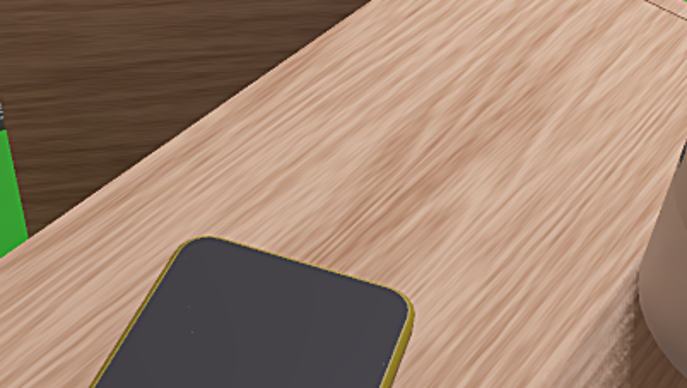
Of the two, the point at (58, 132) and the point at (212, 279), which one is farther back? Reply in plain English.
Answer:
Of the point at (58, 132) and the point at (212, 279), the one sitting further away is the point at (58, 132).
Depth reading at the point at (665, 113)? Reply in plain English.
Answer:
From the lens, the point at (665, 113) is about 37.4 cm away.
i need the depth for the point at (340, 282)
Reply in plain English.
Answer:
The picture puts the point at (340, 282) at a depth of 30.1 cm.
